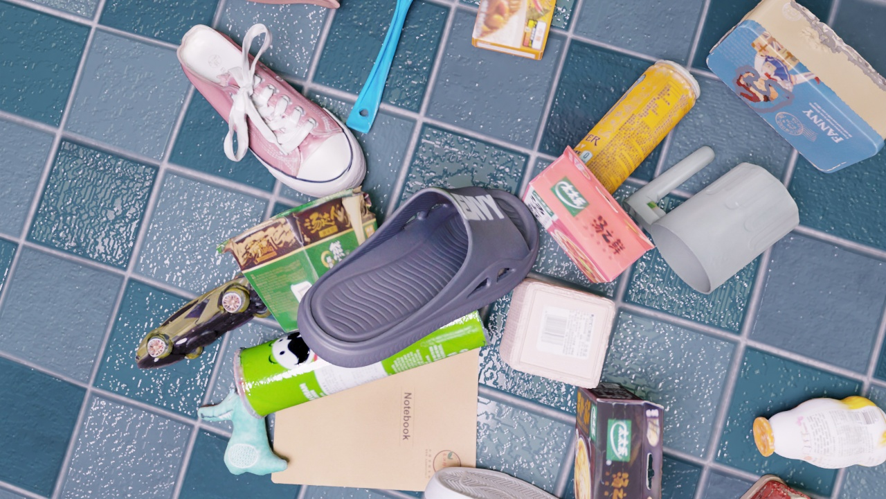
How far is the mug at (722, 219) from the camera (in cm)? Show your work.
Opposite edges: (661, 256), (771, 174)
Actual size parallel to the image plane ~ 13.2 cm
Apparent size = sqrt((771 - 661)**2 + (256 - 174)**2) = 137 px
Focal length ~ 640 px
Depth = focal length * actual size / apparent size = 640 * 13.2 / 137 = 61.7 cm
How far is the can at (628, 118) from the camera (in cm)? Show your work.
Opposite edges: (687, 70), (592, 173)
Actual size parallel to the image plane ~ 13.7 cm
Apparent size = sqrt((687 - 592)**2 + (173 - 70)**2) = 140 px
Depth = focal length * actual size / apparent size = 640 * 13.7 / 140 = 62.6 cm
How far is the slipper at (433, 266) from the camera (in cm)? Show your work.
Opposite edges: (299, 331), (528, 208)
Actual size parallel to the image plane ~ 22.5 cm
Apparent size = sqrt((528 - 299)**2 + (331 - 208)**2) = 260 px
Depth = focal length * actual size / apparent size = 640 * 22.5 / 260 = 55.4 cm
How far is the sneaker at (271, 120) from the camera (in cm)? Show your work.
Opposite edges: (193, 26), (330, 194)
Actual size parallel to the image plane ~ 21.7 cm
Apparent size = sqrt((330 - 193)**2 + (194 - 26)**2) = 217 px
Depth = focal length * actual size / apparent size = 640 * 21.7 / 217 = 64.0 cm
